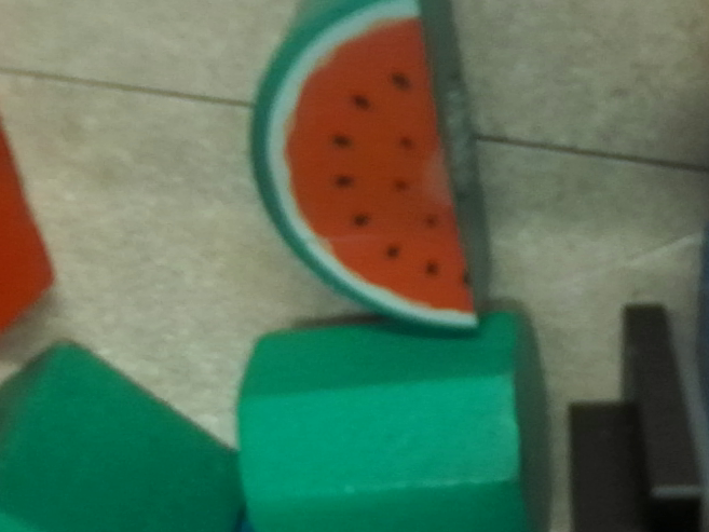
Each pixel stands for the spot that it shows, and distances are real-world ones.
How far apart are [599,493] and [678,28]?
6.8cm

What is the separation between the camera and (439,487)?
163 millimetres

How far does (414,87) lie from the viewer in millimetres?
143

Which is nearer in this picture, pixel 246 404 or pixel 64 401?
pixel 246 404

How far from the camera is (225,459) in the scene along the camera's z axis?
0.212 m

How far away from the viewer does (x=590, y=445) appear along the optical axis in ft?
0.418

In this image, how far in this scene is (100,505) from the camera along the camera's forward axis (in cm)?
19.0

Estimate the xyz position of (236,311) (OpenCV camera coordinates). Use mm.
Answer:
(-18, 8, 197)

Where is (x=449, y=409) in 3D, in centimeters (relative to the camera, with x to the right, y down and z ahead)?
(1.3, 2.0, 16.3)

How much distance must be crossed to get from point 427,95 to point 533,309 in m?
0.055

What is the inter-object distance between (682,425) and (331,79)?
0.197ft

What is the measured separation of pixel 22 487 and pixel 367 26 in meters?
0.089

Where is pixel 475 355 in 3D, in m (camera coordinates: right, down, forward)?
(0.017, 0.013, 0.167)

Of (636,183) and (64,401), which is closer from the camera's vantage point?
(636,183)

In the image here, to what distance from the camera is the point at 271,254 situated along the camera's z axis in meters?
0.188

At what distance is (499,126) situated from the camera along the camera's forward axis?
168 mm

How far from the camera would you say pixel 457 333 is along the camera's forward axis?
0.172 m

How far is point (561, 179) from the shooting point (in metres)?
0.172

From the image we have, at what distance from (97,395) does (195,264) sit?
0.028 meters
